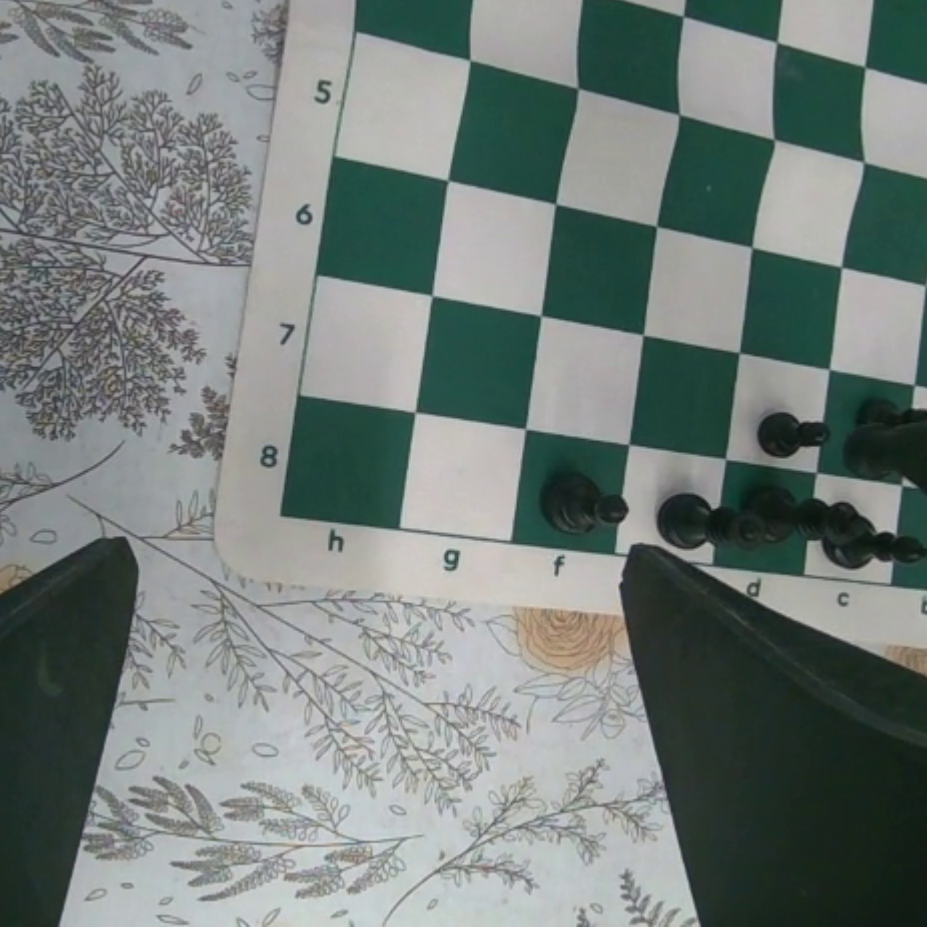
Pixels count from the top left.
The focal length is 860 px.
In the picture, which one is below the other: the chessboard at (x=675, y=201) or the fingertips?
The fingertips appear below the chessboard at (x=675, y=201) in the picture.
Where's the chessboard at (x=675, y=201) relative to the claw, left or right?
The answer is right.
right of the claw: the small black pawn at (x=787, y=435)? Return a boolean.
true
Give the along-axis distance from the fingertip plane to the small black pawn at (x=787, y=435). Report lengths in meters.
Around 0.111 m forward.
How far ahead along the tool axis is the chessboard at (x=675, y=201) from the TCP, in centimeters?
17.1 cm along the approach axis.
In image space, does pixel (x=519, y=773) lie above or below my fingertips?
Pixel (x=519, y=773) appears below the fingertips in the shot.
